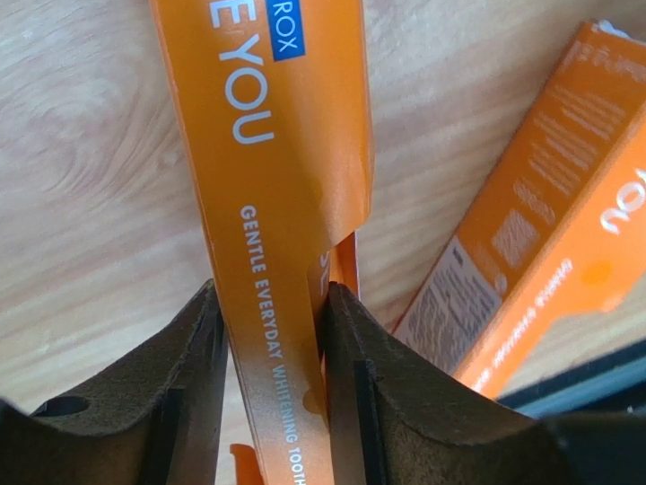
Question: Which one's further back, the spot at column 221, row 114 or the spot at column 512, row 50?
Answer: The spot at column 512, row 50.

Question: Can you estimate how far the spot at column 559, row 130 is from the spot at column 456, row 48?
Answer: Roughly 3.3 centimetres.

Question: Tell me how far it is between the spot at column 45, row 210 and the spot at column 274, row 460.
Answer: Roughly 8.8 centimetres.

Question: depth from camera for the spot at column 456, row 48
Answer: Roughly 15.2 centimetres.

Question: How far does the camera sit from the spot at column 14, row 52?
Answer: Roughly 12.9 centimetres.

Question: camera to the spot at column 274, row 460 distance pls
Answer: Roughly 13.8 centimetres.

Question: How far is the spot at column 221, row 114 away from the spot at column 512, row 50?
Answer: Roughly 9.7 centimetres.

